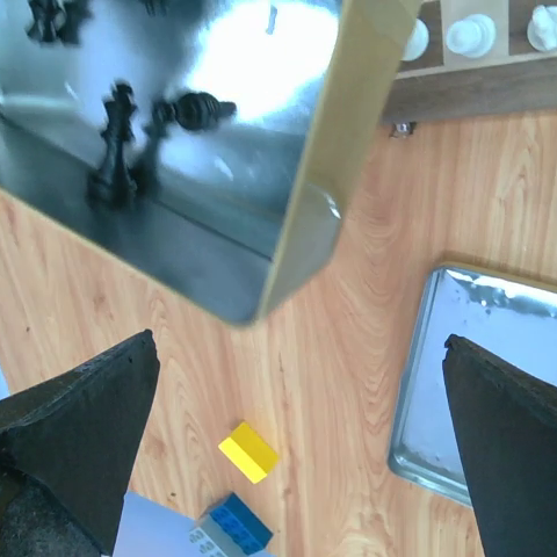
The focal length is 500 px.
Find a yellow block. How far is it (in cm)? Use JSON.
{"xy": [243, 447], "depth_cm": 46.5}
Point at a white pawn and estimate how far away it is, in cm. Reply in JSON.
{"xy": [550, 28], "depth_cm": 22.1}
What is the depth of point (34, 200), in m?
0.197
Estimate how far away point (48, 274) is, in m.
0.533
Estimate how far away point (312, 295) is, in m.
0.380
